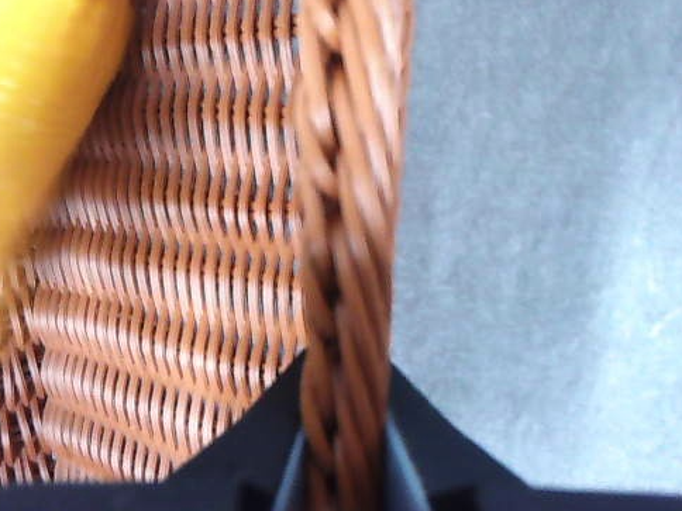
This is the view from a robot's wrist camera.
Which of these two is further from the camera: the surface at [565, 347], the surface at [355, 57]?
Answer:
surface at [565, 347]
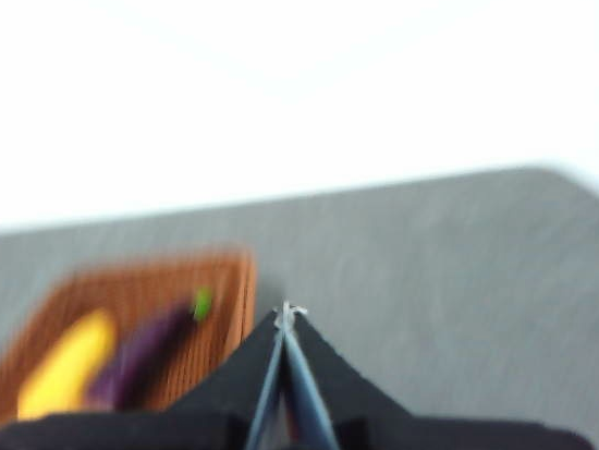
Which of these two is further from the camera: the surface at [234, 338], the surface at [328, 62]?
Answer:
surface at [328, 62]
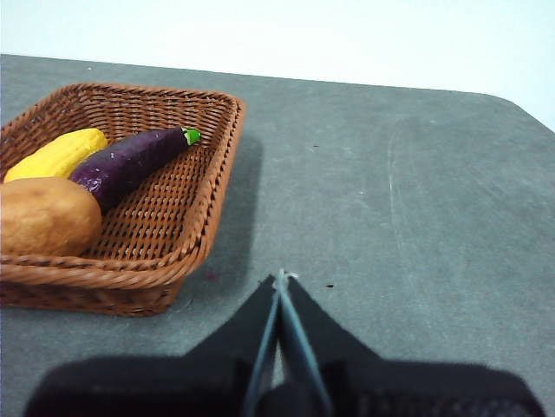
Which of these two is further from the camera: the surface at [300, 181], the surface at [1, 238]?
Answer:
surface at [300, 181]
